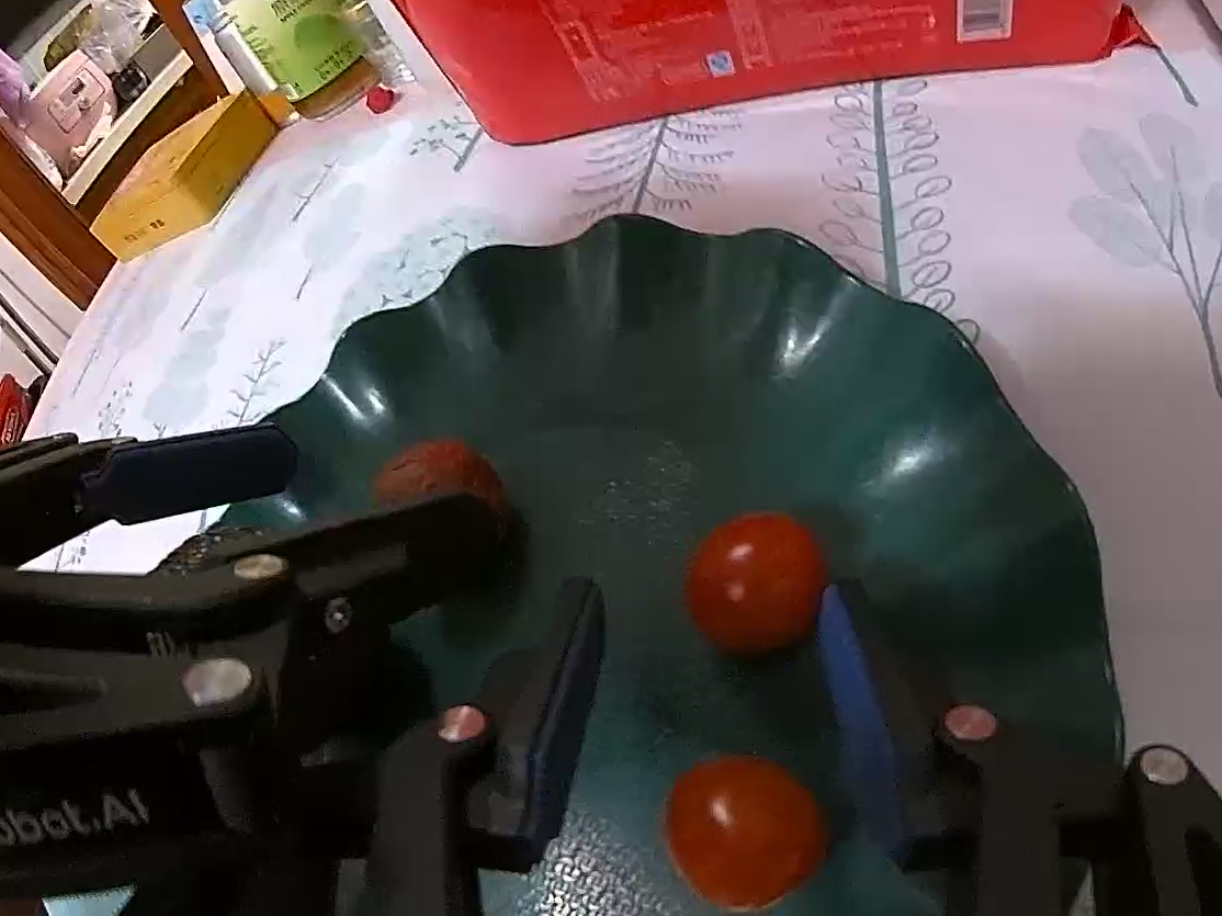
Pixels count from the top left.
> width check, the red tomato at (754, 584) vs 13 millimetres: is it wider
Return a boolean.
True
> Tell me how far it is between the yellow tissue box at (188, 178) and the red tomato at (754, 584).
Roughly 460 millimetres.
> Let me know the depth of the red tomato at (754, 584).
Roughly 119 millimetres.
